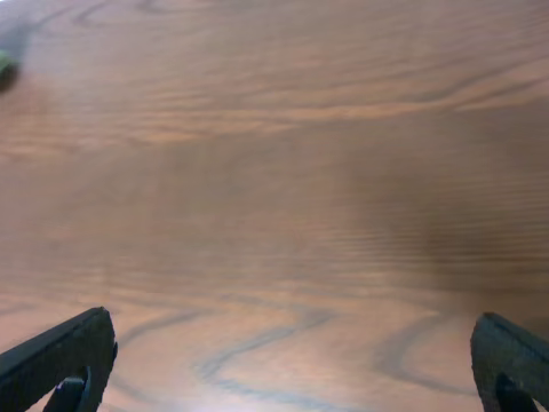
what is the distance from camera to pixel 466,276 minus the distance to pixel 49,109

about -225 mm

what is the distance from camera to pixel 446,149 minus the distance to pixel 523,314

about 65 mm

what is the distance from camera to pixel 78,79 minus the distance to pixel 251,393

about 224 mm

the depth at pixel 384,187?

about 313 mm

